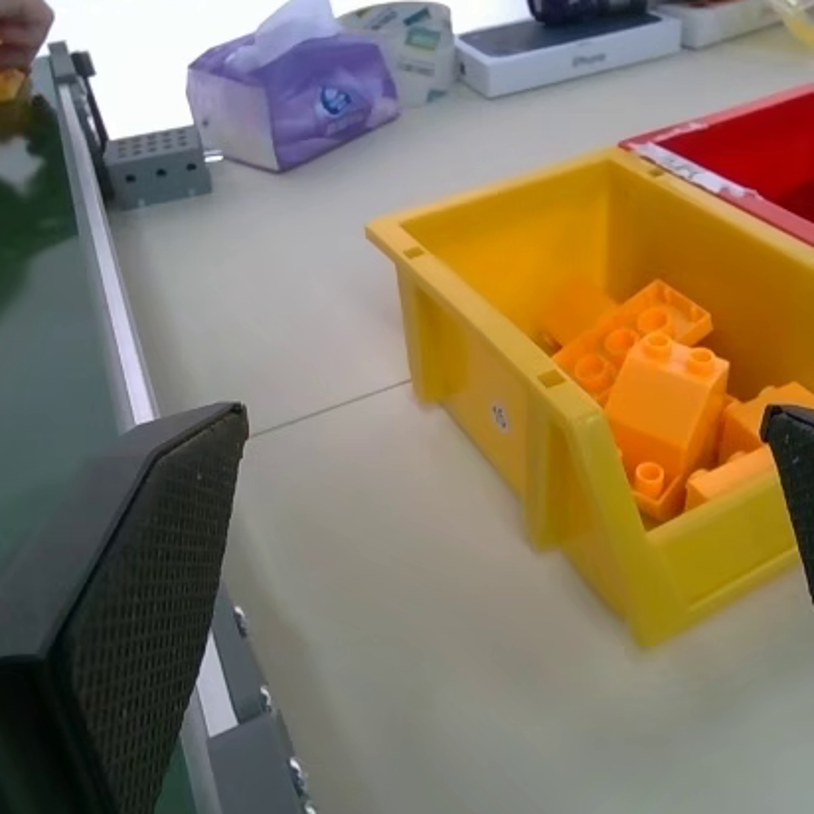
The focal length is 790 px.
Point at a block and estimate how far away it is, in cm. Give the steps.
Pixel: (664, 402)
Edges: (647, 461), (688, 346)
Span in the image = √((688 - 647)² + (461 - 346)²) = 122 px
True span ≈ 4.1 cm
Depth = focal length · true span / span in the image = 790 · 4.1 / 122 = 26.5 cm
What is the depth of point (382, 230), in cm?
29.8
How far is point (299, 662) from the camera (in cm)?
24.0
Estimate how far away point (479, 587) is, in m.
0.256
